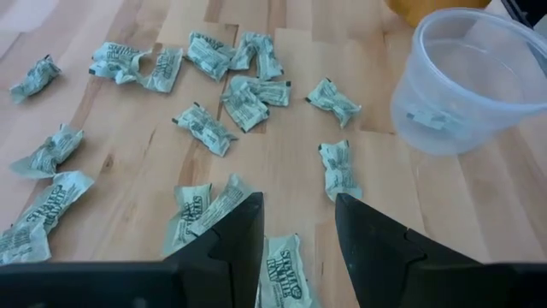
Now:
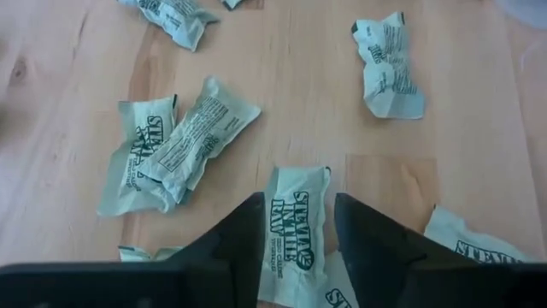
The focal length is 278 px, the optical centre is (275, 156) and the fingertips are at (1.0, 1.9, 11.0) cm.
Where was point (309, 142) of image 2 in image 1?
[291, 216]
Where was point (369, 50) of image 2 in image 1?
[328, 162]
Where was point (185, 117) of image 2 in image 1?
[217, 197]
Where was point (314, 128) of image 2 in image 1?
[295, 208]
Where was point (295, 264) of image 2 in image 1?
[291, 297]
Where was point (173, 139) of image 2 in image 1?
[211, 210]
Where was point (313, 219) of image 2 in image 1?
[295, 266]
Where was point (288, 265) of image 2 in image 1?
[287, 299]
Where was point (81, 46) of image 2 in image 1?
[149, 149]
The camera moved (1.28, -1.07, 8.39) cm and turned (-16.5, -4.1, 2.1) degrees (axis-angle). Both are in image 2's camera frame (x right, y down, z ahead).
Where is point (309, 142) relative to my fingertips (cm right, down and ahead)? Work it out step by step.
Match in image 1: (291, 216)
Lens distortion: small
Without the rotation = (291, 216) rotated by (16.5, 4.1, -2.1) degrees = (311, 134)
Disparity in y = 134 − 142 = -8 px, too small to triangulate
Depth by eye ≈ 13.3 cm
Right of the camera = (x − centre x) × depth ÷ focal length = (309 − 275) × 13.3 ÷ 278 = 1.6 cm
Down from the camera = (y − centre y) × depth ÷ focal length = (142 − 156) × 13.3 ÷ 278 = -0.7 cm
From the fingertips = (right, down, depth) − fingertips = (1.6, -0.7, 13.3) − (1.0, 1.9, 11.0) = (0.6, -2.6, 2.3) cm
Would closing now pinch that exact spot? no
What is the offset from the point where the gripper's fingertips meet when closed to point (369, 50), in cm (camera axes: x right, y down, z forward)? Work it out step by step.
Match in image 1: (328, 162)
Lens distortion: small
Without the rotation = (328, 162) rotated by (16.5, 4.1, -2.1) degrees = (350, 77)
Disparity in y = 77 − 50 = 27 px
Pixels from centre = 77 − 156 = -79 px
Depth = (focal length × move down − pixels from centre × move ahead) ÷ disparity = (278 × (-1.07) − (-79) × 8.39) ÷ 27 = (-297.46 − (-662.81)) ÷ 27 = 365.35 ÷ 27 = 13.5 cm
Right of the camera = (x − centre x) × depth ÷ focal length = (369 − 275) × 13.5 ÷ 278 = 4.6 cm
Down from the camera = (y − centre y) × depth ÷ focal length = (50 − 156) × 13.5 ÷ 278 = -5.1 cm
From the fingertips = (right, down, depth) − fingertips = (4.6, -5.1, 13.5) − (1.0, 1.9, 11.0) = (3.6, -7.0, 2.5) cm
Would closing now pinch that exact spot? no
